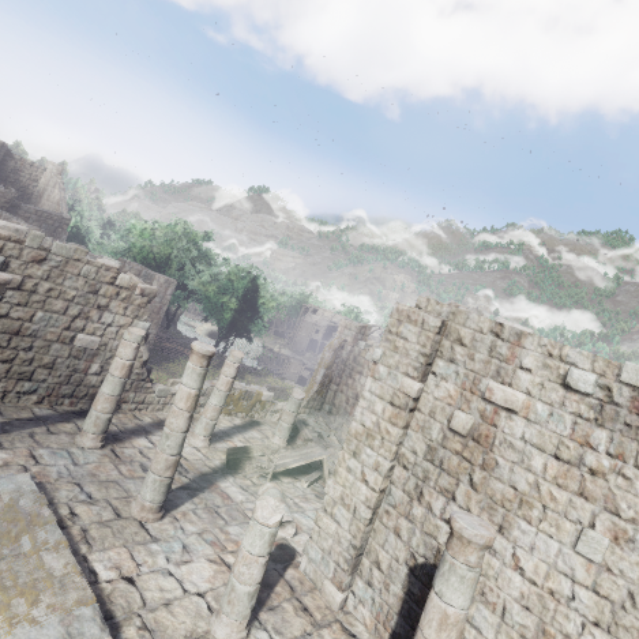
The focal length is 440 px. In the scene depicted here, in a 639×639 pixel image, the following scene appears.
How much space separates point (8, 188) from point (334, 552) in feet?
140

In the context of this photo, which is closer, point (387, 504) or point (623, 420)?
point (623, 420)

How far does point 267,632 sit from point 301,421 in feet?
39.5

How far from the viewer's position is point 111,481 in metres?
11.7

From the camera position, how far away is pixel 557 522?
7545 millimetres

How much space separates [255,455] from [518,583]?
958 cm

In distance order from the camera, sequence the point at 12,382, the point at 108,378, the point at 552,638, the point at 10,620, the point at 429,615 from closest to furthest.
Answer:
the point at 429,615 → the point at 10,620 → the point at 552,638 → the point at 108,378 → the point at 12,382

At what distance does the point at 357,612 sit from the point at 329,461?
8.76 m

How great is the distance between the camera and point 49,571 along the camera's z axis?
788cm

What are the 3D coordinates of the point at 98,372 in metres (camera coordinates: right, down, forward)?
(-7.09, 1.64, 15.27)

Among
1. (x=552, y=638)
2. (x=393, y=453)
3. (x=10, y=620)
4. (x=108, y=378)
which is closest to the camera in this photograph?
(x=10, y=620)

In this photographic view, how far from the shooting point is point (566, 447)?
25.1 ft

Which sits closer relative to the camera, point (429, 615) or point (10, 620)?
point (429, 615)

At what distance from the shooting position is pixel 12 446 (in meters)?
11.7

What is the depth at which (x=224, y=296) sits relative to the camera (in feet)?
115

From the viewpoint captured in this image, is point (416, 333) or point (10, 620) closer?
point (10, 620)

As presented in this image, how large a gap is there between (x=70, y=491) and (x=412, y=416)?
7.79m

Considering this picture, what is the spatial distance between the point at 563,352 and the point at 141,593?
8757 millimetres

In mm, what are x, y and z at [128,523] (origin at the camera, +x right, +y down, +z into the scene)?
(-3992, 4302, 10287)

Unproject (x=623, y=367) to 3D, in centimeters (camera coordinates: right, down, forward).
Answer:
(533, 83, 725)

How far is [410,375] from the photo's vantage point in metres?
9.51

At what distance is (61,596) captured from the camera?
7.52 m

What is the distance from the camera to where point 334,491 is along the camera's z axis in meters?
10.4
